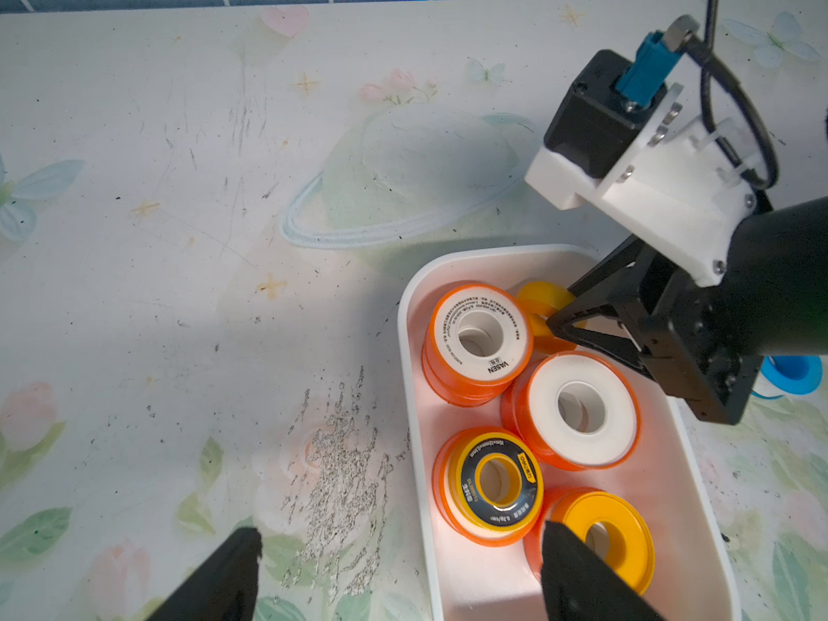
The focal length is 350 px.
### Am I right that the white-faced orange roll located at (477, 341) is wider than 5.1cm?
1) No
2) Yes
2

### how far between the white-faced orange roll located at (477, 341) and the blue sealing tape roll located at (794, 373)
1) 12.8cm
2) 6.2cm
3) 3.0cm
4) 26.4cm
4

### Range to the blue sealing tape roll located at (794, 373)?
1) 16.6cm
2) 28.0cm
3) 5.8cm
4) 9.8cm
2

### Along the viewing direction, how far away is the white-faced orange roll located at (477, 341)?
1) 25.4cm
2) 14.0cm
1

